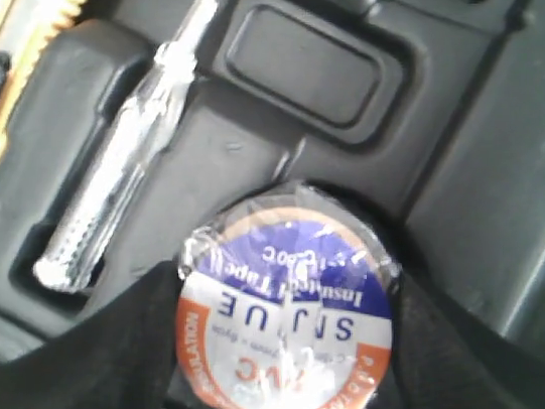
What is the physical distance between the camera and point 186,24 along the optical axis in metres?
0.134

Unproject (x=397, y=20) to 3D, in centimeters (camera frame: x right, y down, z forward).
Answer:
(3.4, -5.0, 13.2)

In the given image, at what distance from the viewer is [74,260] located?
0.436 feet

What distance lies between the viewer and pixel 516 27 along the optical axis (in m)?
0.129

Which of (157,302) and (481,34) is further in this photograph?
(481,34)

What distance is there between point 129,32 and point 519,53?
0.104m

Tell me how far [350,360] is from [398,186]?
6.6cm

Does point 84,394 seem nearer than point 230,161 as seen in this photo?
Yes

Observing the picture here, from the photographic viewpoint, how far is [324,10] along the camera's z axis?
134 mm

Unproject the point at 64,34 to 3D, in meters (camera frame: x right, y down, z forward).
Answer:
(-0.054, -0.044, 0.129)

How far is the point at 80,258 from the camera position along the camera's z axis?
0.133 meters

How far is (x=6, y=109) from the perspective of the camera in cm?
13.7

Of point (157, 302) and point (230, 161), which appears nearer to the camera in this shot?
point (157, 302)

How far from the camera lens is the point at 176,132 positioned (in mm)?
132

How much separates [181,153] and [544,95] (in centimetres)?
9.4

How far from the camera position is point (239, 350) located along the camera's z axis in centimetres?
7.9

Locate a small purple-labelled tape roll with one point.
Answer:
(286,310)

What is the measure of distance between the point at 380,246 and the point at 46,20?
0.350 feet
